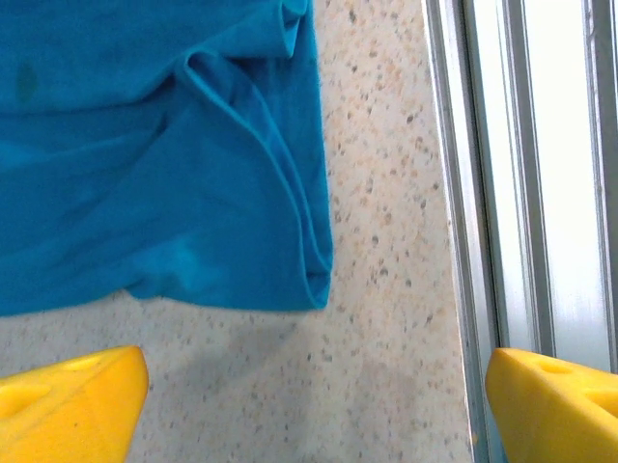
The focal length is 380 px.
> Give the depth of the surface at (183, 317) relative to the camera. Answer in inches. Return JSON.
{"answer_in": 8.9}
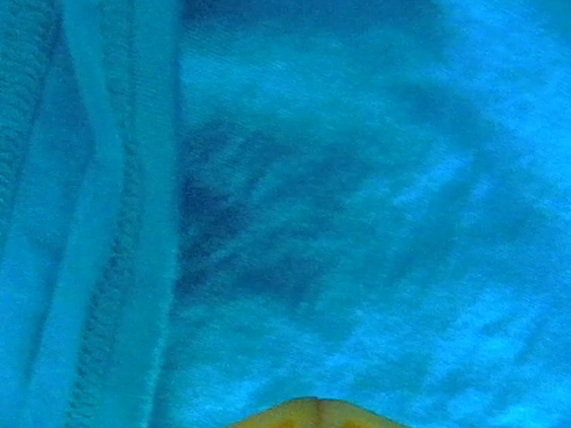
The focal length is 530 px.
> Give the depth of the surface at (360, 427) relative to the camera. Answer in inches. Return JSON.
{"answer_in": 3.1}
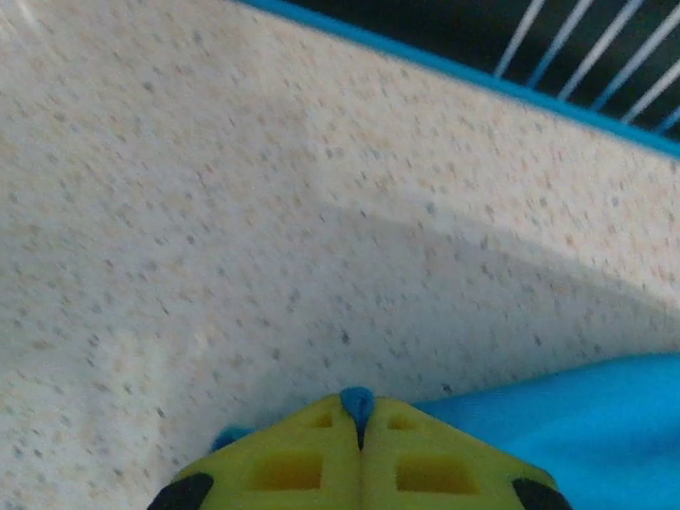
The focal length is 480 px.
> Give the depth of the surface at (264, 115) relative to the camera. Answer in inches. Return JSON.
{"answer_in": 8.7}
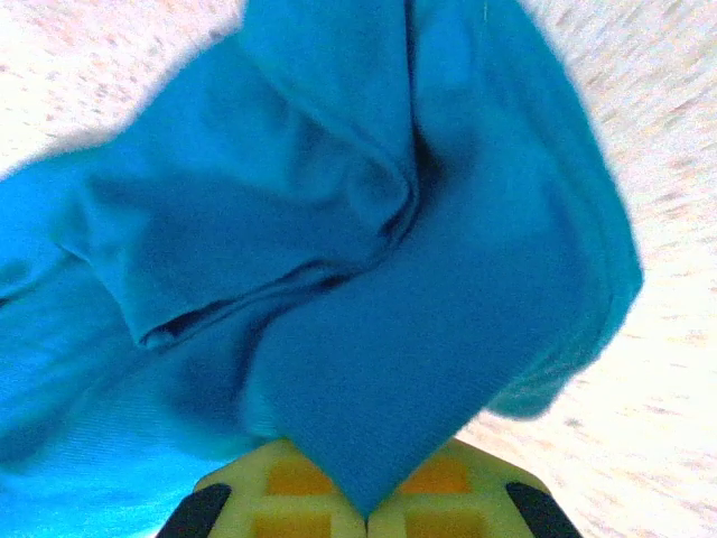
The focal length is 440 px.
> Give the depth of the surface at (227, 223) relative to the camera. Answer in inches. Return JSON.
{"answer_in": 6.2}
